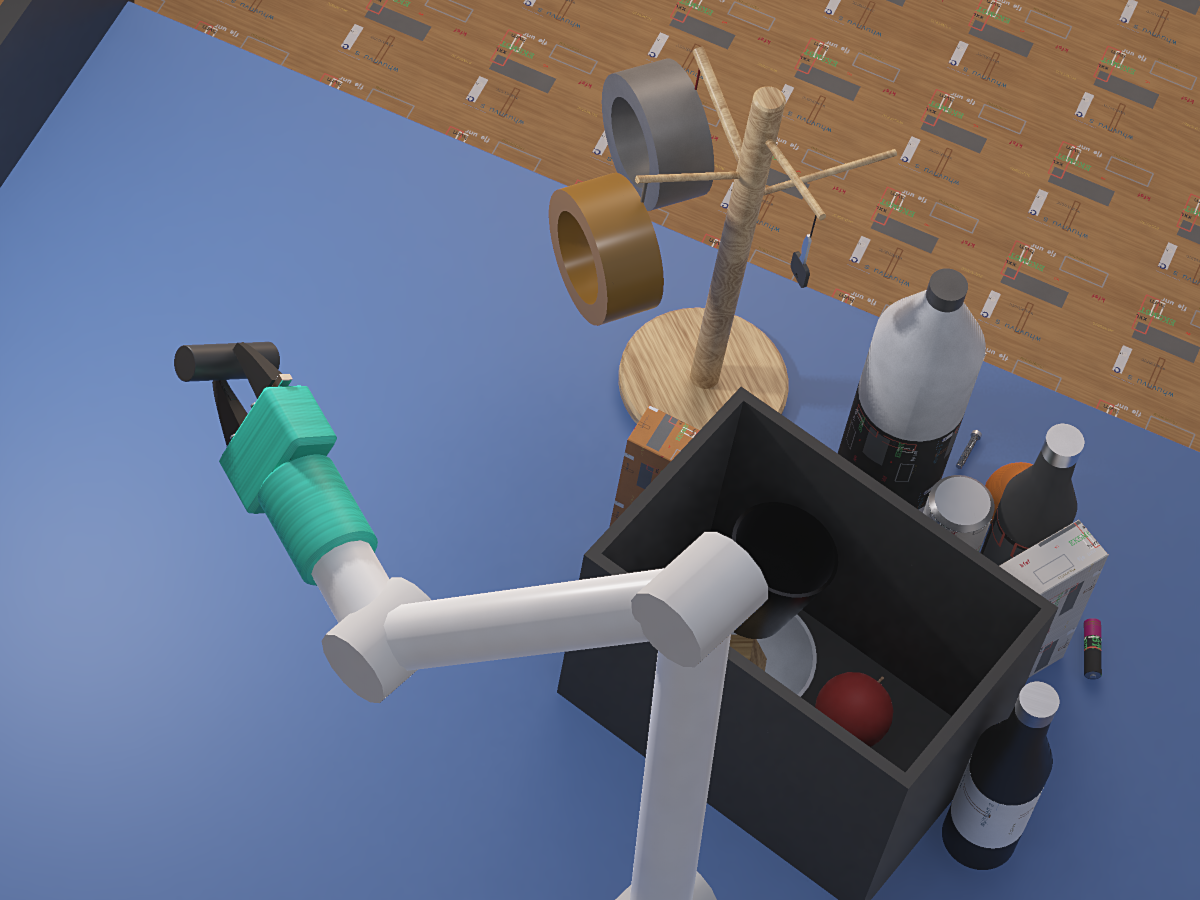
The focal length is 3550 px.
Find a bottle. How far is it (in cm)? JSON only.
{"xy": [1002, 782], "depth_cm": 267.6}
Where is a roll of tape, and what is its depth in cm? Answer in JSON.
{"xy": [606, 248], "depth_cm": 270.4}
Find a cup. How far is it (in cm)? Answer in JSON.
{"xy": [784, 562], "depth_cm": 280.8}
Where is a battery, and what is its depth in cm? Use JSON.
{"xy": [1092, 649], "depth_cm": 289.6}
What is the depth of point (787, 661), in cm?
286.4
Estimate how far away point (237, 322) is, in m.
2.996
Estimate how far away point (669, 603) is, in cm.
222.8
